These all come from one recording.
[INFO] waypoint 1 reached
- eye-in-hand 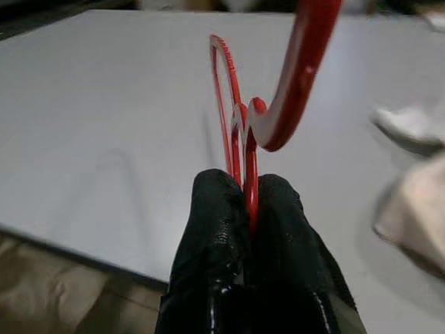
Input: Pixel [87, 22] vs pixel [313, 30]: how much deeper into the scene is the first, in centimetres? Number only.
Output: 78.8
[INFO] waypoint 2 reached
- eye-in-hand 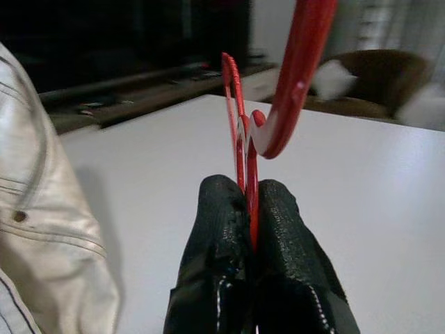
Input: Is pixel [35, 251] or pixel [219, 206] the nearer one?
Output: pixel [219, 206]
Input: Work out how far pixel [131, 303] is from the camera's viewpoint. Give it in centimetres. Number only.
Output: 24.5
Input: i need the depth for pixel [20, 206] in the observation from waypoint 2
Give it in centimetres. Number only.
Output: 22.8
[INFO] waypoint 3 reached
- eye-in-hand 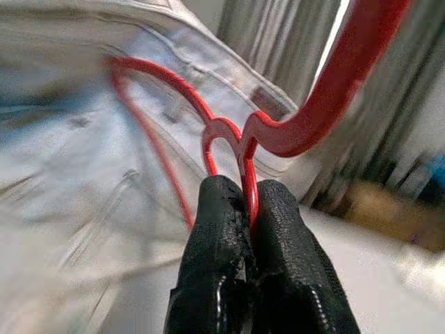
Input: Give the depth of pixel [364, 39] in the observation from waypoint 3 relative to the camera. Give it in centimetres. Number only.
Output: 6.9
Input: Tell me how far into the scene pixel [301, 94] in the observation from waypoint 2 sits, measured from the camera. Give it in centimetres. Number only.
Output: 6.2
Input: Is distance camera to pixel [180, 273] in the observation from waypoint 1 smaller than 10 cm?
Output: yep
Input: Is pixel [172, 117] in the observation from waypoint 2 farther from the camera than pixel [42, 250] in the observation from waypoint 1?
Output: yep
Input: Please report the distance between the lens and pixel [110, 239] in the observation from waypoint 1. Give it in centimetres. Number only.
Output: 21.3
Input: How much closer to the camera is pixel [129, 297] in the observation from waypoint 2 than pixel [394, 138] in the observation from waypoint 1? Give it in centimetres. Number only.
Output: 3.8
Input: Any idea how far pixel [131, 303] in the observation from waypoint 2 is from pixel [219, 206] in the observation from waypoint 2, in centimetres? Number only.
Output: 21.9
